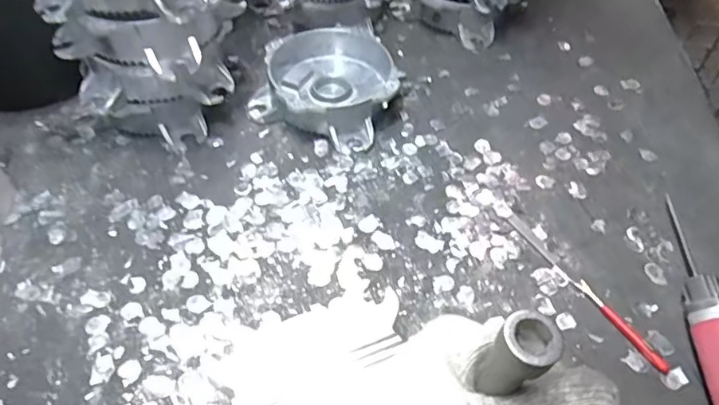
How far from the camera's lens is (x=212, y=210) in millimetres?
484

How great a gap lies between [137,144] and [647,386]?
48.2 cm

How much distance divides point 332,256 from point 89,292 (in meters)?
0.193

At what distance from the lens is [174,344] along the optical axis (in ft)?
1.331

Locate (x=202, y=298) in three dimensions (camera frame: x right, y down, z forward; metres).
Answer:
(-0.123, 0.075, 0.429)

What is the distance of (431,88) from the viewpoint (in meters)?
0.598

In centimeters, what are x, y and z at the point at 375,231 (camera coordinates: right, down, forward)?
(1.3, 2.5, 47.3)

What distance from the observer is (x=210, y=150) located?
53.2 cm

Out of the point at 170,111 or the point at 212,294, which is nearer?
the point at 212,294

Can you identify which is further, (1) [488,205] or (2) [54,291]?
(1) [488,205]

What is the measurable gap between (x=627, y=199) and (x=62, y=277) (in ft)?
1.610

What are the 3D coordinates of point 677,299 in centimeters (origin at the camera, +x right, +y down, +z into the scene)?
(25.1, 7.6, 43.3)

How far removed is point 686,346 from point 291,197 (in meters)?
0.335

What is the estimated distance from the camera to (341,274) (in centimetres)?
44.7

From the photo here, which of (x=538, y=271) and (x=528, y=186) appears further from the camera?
(x=528, y=186)

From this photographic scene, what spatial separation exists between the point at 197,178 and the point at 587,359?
0.361m

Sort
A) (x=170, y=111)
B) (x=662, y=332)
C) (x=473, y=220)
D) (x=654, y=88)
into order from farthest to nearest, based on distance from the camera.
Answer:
(x=654, y=88)
(x=170, y=111)
(x=473, y=220)
(x=662, y=332)

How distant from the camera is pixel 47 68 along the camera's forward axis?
0.549 m

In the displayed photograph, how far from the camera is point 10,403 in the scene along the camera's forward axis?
0.378 meters

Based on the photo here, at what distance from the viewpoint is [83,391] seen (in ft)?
1.254

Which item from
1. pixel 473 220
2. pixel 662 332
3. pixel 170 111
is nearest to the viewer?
pixel 662 332

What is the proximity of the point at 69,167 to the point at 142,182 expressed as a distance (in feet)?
0.246

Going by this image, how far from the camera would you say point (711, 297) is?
0.407 m
